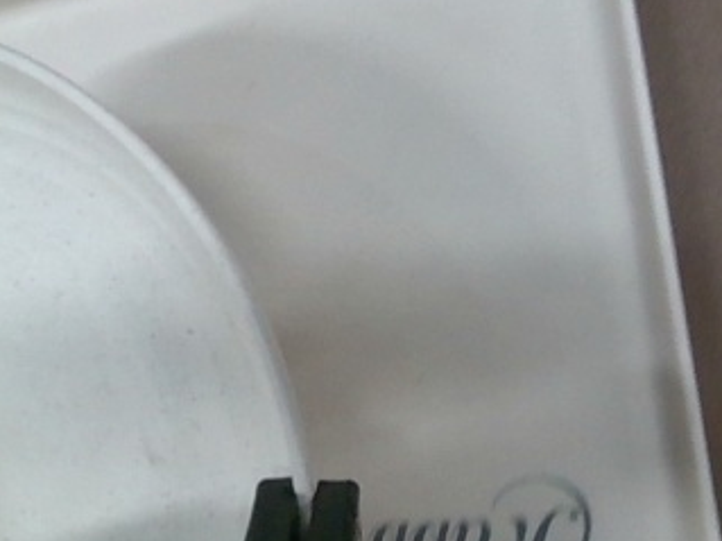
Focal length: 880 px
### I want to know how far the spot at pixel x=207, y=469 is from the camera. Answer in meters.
0.176

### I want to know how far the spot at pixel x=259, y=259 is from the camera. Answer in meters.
0.241

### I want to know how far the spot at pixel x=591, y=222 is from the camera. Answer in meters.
0.214

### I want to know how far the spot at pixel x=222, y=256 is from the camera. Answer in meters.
0.159

